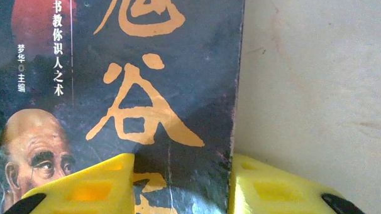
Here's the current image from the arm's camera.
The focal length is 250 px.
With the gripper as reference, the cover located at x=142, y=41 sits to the left.
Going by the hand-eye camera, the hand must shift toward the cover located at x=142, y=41 up.
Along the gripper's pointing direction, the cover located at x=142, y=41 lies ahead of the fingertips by 16 mm.
